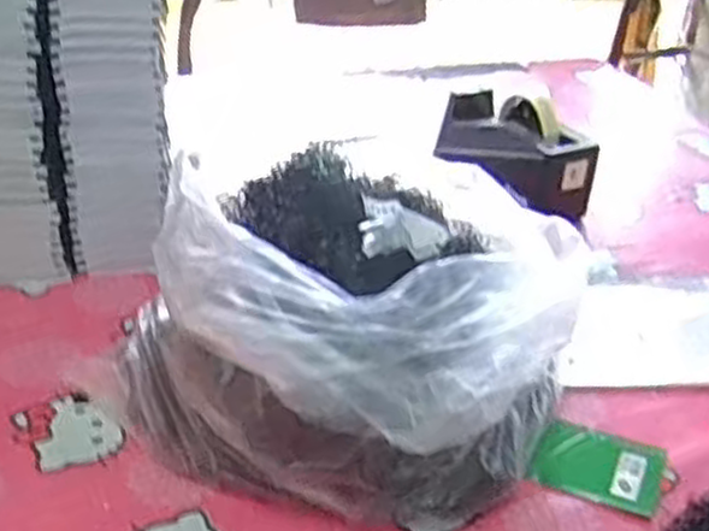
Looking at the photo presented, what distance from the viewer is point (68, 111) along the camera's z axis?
79.7cm

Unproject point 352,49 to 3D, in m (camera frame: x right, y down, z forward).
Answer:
(-0.007, -0.488, 2.161)

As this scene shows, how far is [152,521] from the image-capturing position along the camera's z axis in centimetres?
60.8

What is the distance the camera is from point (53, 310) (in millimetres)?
827

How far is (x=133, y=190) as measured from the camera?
849mm

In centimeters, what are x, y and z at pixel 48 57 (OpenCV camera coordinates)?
(-25.1, -16.9, 77.1)

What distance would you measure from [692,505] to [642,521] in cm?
3.6

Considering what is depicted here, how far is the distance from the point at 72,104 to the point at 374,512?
17.19 inches

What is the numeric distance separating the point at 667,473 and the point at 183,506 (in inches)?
14.06

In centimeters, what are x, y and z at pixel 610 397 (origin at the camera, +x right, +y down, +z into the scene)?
(21.2, 11.1, 76.4)

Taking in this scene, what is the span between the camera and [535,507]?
647mm

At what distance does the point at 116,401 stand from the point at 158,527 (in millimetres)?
117

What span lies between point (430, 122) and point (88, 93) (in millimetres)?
604

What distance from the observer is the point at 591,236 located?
3.493ft

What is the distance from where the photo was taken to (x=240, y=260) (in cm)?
57.9

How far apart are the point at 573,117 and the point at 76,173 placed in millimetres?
863

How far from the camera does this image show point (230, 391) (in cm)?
60.4

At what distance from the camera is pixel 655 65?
2671 millimetres
